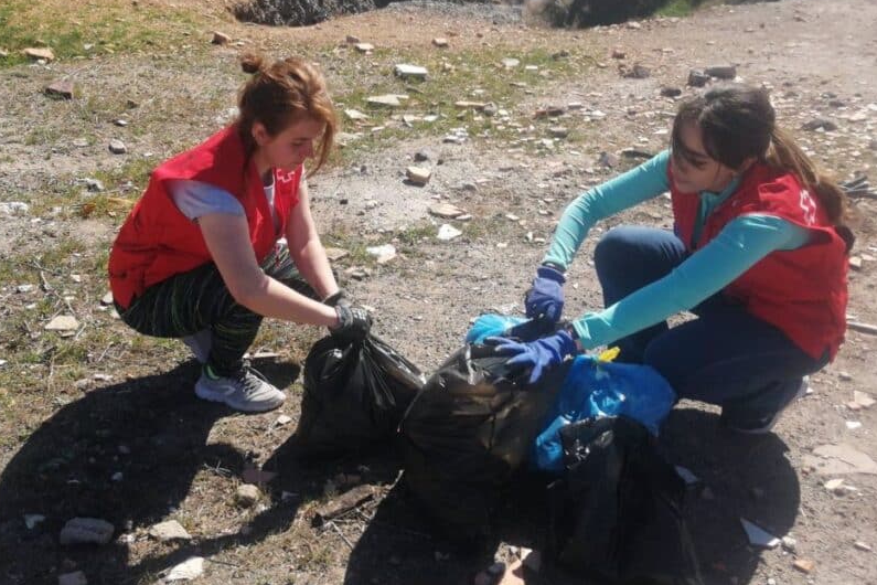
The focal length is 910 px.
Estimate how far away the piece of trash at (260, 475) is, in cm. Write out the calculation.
Edge pixels: (242, 471), (273, 480)
Real span ≈ 10.3 cm
Apparent span = √((273 − 242)² + (480 − 471)²) = 32 px
Distance from the camera = focal length × real span ÷ apparent span = 910 × 10.3 ÷ 32 = 292.9 cm
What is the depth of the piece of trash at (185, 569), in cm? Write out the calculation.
Edge pixels: (165, 579), (205, 560)
Real span ≈ 12.2 cm
Apparent span = √((205 − 165)² + (579 − 560)²) = 44 px
Distance from the camera = focal length × real span ÷ apparent span = 910 × 12.2 ÷ 44 = 252.3 cm
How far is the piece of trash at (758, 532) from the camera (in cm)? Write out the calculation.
Edge pixels: (740, 522), (782, 545)
Real span ≈ 13.9 cm
Apparent span = √((782 − 740)² + (545 − 522)²) = 48 px
Distance from the camera = focal length × real span ÷ apparent span = 910 × 13.9 ÷ 48 = 263.5 cm
